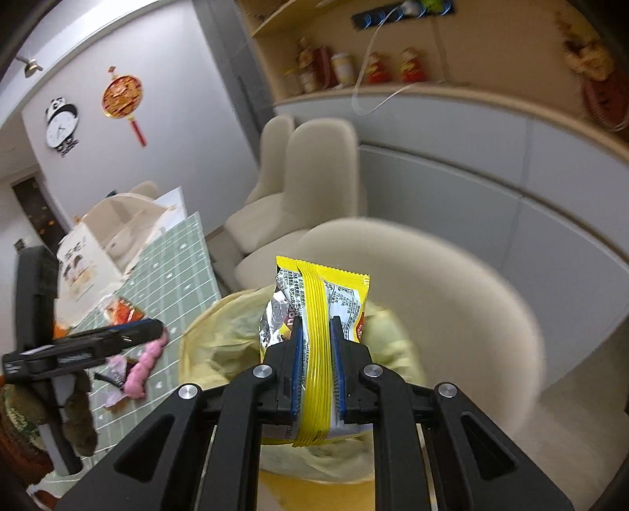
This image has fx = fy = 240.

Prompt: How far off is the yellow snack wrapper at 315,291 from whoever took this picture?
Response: About 12.2 cm.

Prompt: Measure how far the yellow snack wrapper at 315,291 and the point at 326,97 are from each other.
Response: About 93.1 cm.

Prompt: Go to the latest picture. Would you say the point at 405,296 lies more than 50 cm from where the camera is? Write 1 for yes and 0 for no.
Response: 0

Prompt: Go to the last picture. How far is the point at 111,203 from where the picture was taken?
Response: About 71.4 cm.

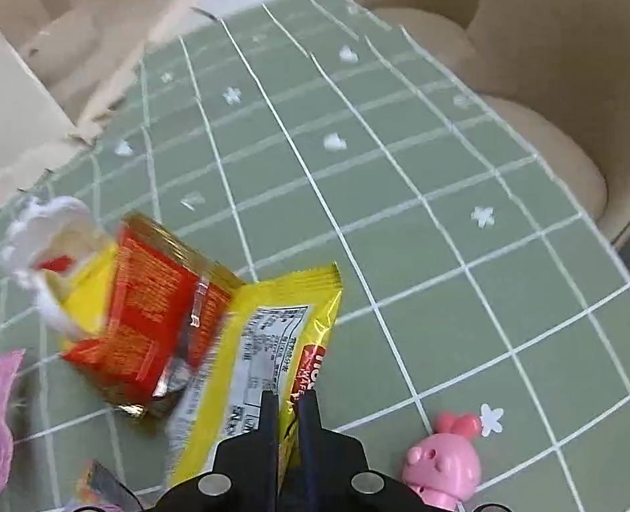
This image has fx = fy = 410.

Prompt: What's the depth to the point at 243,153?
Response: About 27.0 cm.

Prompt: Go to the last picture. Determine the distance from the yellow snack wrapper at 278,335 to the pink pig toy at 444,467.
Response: About 7.7 cm.

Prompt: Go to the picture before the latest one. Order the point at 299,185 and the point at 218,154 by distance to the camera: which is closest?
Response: The point at 299,185.

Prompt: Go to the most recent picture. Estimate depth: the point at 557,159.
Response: About 64.6 cm.

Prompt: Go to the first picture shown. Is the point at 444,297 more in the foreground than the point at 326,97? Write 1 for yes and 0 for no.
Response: 1

